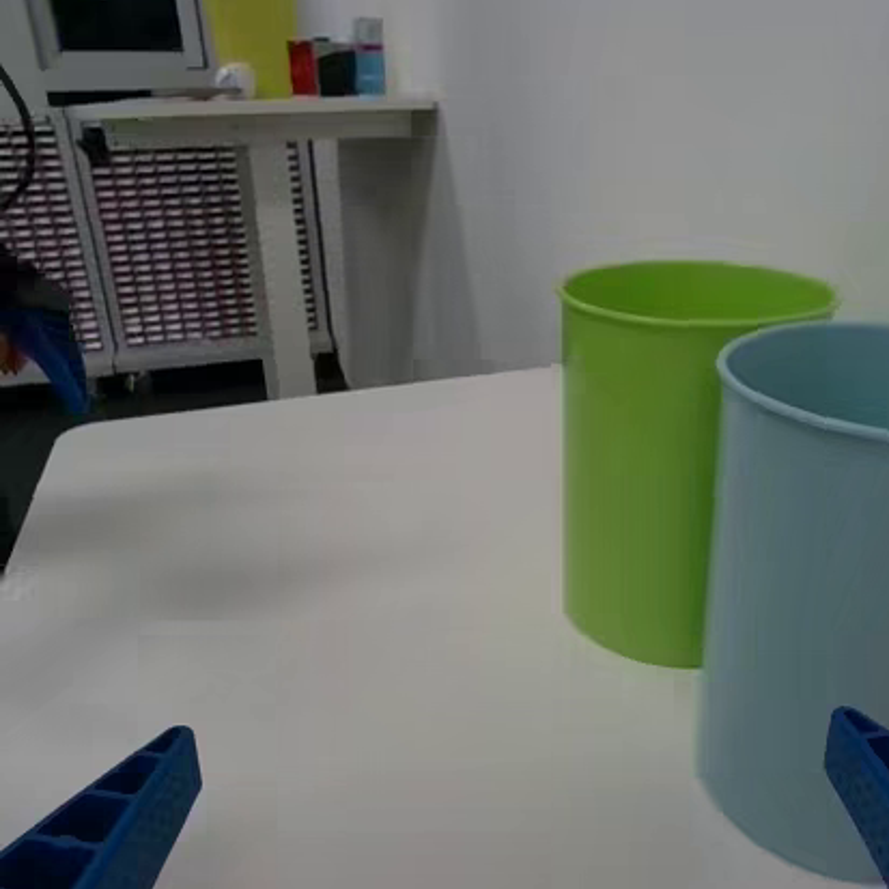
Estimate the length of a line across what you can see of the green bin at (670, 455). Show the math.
Real span ≈ 25.9 cm
Edge pixels: (575, 624), (712, 264)
Span in pixels = √((712 - 575)² + (624 - 264)²) = 385 px
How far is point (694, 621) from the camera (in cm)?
51.8
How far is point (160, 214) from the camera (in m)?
3.375
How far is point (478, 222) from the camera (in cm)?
139.8
